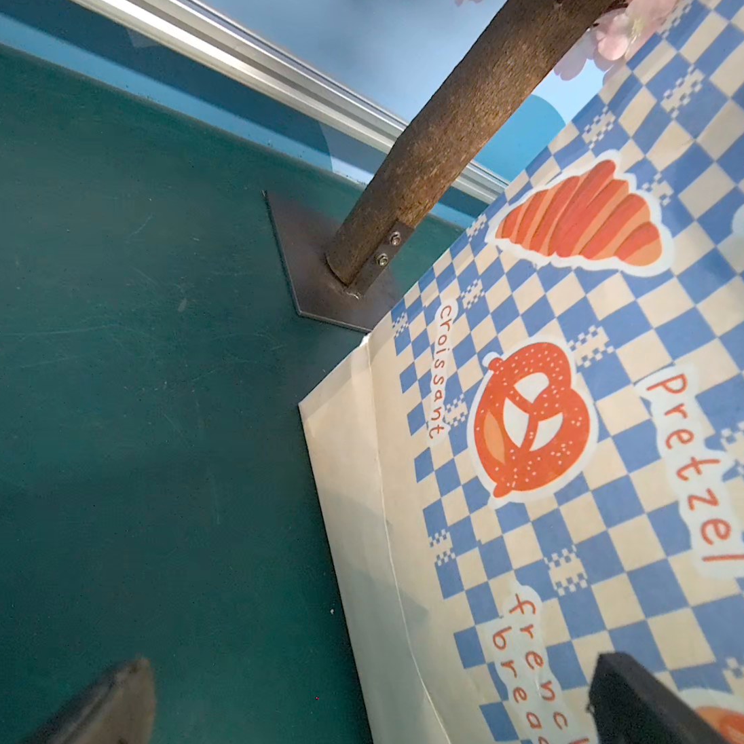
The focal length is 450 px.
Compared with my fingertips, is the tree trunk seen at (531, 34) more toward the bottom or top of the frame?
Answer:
The tree trunk seen at (531, 34) is closer to the top edge than the fingertips.
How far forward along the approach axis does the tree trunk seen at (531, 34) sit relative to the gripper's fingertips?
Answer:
Depth-wise, along the approach, the tree trunk seen at (531, 34) lies in front of the fingers by 28.7 cm.
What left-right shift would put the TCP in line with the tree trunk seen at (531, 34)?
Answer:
The side-to-side move that centers the gripper on the tree trunk seen at (531, 34) is 9.9 cm right.
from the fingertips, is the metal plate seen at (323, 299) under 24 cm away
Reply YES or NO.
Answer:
NO.
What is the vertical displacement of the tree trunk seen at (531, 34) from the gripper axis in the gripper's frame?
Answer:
In the gripper's frame, the tree trunk seen at (531, 34) sits relative to its pointing line, up or down, at 14.8 cm up.
